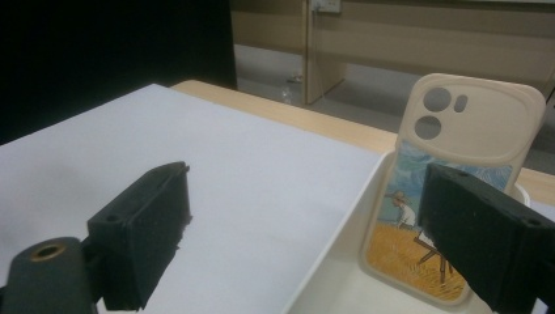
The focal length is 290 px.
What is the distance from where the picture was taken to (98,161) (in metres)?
0.412

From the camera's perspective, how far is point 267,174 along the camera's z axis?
37.5 cm

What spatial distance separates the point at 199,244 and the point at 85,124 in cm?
36.6

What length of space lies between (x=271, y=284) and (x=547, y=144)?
1.845 meters

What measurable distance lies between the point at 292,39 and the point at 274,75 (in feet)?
2.159

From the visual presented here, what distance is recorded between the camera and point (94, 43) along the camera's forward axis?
94.6 cm

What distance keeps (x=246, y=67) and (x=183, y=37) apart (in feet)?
4.408

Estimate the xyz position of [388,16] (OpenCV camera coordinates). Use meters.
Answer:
(0.550, -0.702, 1.407)

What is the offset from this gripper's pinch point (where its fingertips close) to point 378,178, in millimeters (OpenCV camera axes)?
(72, 10, 115)

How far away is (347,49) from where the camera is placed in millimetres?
1611

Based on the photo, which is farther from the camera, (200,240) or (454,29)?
(454,29)

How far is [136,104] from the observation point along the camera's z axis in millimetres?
561

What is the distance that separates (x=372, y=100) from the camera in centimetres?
197.1

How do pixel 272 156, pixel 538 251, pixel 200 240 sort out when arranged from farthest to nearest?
1. pixel 272 156
2. pixel 200 240
3. pixel 538 251

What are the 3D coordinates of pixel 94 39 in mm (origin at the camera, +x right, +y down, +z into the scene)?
(-611, -393, 944)

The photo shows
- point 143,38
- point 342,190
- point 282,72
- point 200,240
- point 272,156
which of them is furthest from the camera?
point 282,72

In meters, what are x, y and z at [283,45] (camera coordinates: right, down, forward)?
(0.038, -0.722, 1.827)

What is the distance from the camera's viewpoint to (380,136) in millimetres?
468

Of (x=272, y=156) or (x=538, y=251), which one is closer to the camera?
(x=538, y=251)

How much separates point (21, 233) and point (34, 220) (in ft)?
0.060

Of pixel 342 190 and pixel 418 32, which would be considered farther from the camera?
pixel 418 32

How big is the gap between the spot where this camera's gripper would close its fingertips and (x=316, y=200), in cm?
22.8

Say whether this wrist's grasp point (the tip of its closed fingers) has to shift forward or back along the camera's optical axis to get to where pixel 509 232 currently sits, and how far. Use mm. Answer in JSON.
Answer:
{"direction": "back", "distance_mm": 49}

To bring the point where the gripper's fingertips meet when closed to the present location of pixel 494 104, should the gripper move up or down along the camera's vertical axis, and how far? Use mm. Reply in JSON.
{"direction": "up", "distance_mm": 43}

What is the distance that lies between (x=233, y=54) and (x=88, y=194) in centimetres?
126.8

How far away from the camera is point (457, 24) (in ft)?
4.155

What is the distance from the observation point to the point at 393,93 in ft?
6.718
